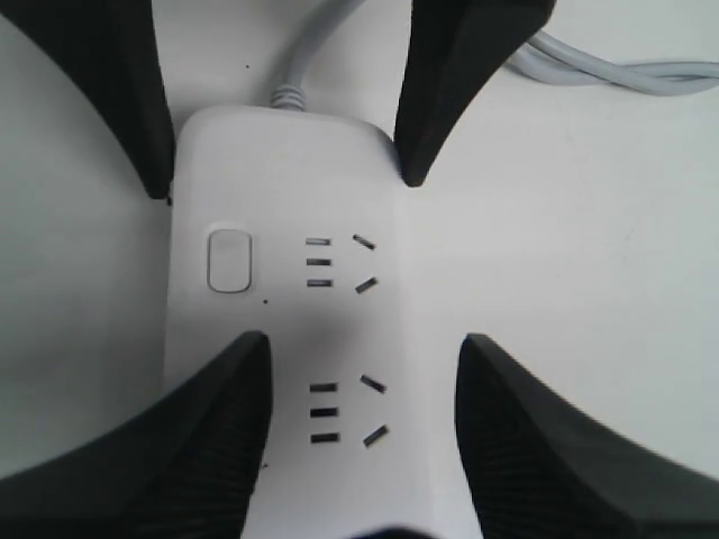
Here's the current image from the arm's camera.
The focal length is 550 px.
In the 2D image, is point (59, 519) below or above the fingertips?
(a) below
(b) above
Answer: (a) below
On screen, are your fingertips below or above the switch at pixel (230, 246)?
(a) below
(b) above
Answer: (a) below
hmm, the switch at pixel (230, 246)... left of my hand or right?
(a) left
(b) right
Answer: (a) left
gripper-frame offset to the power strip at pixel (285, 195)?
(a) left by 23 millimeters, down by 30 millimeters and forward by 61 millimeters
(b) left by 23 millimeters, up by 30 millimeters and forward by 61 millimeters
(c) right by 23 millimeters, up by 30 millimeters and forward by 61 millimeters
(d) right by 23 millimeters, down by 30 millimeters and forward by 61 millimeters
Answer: (b) left by 23 millimeters, up by 30 millimeters and forward by 61 millimeters
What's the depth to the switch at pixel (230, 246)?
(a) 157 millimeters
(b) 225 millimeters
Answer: (a) 157 millimeters
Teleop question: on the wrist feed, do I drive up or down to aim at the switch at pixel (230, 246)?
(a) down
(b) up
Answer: (b) up
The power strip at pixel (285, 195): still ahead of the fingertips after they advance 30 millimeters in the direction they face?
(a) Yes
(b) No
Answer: (a) Yes
